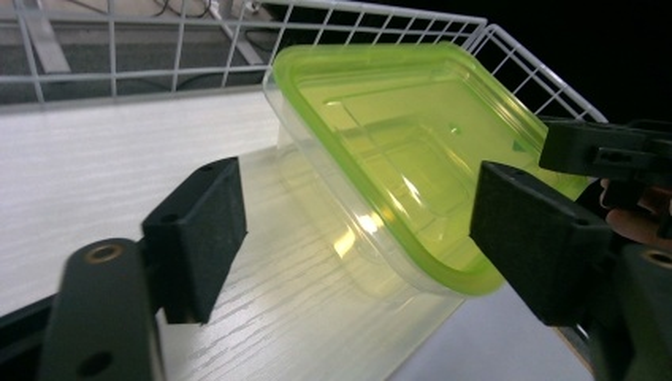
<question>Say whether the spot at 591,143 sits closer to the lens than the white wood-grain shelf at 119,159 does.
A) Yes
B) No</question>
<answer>A</answer>
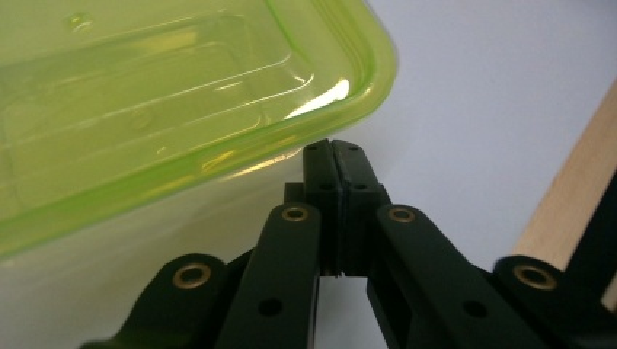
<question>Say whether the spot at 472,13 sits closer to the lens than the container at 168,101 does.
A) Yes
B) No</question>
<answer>B</answer>
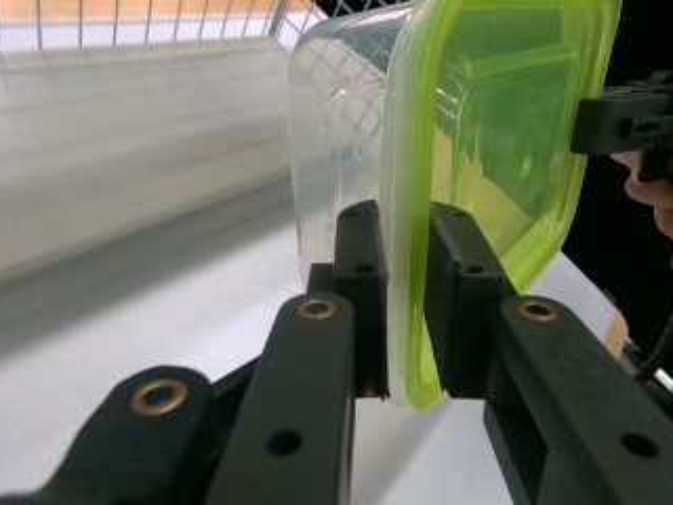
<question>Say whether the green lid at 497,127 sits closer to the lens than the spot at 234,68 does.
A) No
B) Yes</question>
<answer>B</answer>
